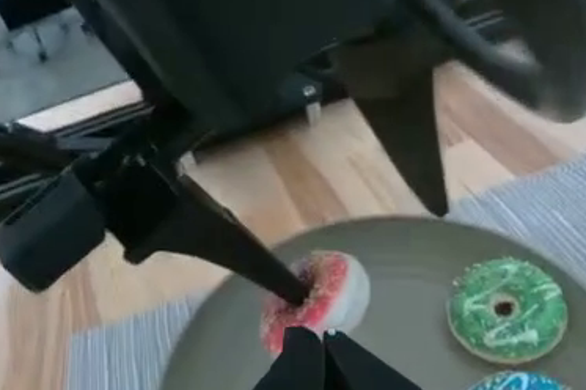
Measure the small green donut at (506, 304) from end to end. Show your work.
Actual size ≈ 4.8 cm
Endpoints: (508, 258), (508, 364)
Size in pixels = 364 - 258 = 106 px
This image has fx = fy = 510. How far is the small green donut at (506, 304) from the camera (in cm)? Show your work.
Depth = focal length · actual size / size in pixels = 510 · 4.8 / 106 = 23.1 cm
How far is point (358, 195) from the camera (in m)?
0.33
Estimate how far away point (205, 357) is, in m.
0.25
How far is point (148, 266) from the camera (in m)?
0.33
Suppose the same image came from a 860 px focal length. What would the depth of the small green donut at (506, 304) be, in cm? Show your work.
Depth = focal length · actual size / size in pixels = 860 · 4.8 / 106 = 38.9 cm
